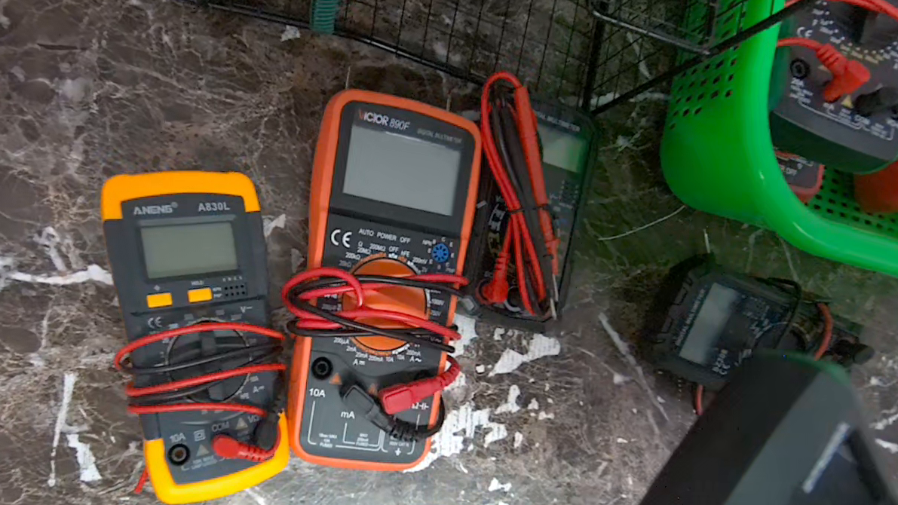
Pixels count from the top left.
Along the image's vertical axis, the orange multimeter @ column 381, row 282 is displaced from the green basket @ column 733, row 159 in this direction: down.
The photo shows the orange multimeter @ column 381, row 282, relative to the green basket @ column 733, row 159, on the left.
To place the orange multimeter @ column 381, row 282 at the yellow multimeter @ column 200, row 357, the robot would have to move it horizontally to the left in the image.
